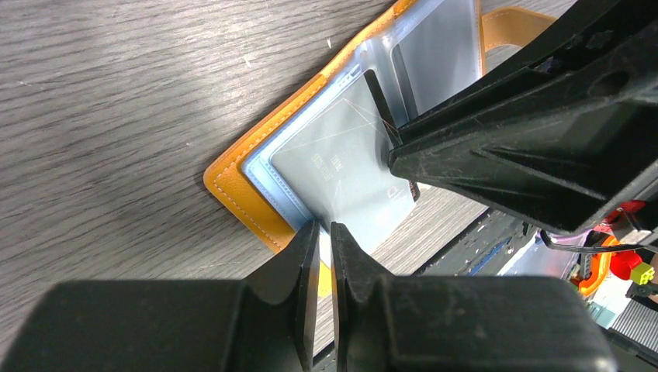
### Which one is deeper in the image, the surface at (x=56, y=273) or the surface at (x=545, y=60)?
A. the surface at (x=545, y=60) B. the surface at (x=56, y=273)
A. the surface at (x=545, y=60)

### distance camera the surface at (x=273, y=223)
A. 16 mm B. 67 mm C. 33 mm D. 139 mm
D. 139 mm

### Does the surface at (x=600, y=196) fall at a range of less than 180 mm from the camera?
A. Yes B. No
A. Yes

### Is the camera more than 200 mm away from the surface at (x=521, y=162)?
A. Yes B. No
B. No

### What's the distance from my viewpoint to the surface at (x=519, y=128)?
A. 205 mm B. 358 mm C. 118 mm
C. 118 mm

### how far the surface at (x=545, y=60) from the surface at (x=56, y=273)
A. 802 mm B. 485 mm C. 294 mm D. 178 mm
D. 178 mm

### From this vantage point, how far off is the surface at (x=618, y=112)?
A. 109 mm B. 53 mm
A. 109 mm

